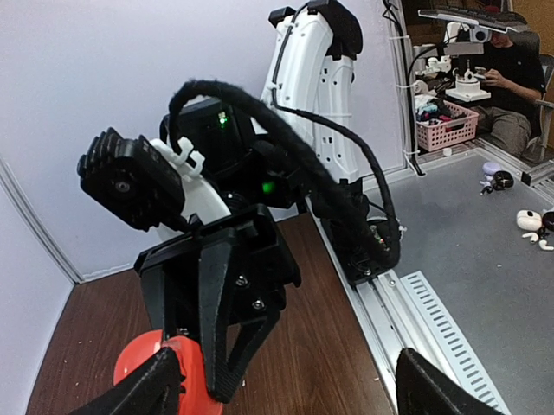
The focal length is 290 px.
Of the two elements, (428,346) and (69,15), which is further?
(69,15)

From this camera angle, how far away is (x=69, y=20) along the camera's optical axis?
0.402 meters

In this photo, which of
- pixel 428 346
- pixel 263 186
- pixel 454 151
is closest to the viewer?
pixel 263 186

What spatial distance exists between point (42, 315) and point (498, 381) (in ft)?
3.105

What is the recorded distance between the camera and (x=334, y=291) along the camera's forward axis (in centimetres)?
46.4

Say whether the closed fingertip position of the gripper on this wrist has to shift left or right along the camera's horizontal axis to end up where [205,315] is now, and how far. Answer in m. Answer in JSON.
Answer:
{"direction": "left", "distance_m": 0.038}

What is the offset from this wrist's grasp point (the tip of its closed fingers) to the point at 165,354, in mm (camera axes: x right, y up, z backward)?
(-41, 6, 7)

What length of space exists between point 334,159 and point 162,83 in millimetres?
391

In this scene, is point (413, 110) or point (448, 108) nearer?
point (413, 110)

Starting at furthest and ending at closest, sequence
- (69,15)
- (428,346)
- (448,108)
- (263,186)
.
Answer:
(448,108) → (69,15) → (428,346) → (263,186)

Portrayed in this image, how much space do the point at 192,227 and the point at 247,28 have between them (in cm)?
49.7

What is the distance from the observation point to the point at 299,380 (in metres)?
0.352

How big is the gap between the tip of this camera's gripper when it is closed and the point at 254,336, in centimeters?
6.0

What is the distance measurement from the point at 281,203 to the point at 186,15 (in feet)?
1.528

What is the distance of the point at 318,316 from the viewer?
433mm

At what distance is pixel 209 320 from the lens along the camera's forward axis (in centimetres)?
12.5

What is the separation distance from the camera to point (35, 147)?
0.525m

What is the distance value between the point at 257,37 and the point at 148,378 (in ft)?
1.950

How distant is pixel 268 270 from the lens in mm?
174

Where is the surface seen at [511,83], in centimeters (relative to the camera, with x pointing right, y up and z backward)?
(126.7, 74.4, -117.1)

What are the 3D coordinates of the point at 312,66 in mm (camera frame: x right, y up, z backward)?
(33, 177, -311)

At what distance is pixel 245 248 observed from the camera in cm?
16.1

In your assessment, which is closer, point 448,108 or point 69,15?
point 69,15

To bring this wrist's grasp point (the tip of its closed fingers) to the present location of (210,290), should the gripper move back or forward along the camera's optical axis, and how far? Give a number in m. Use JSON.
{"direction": "forward", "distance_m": 0.041}

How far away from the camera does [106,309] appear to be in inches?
22.29

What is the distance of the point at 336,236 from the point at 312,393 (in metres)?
0.263

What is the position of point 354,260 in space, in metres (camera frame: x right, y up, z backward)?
(0.120, -0.076, -0.487)
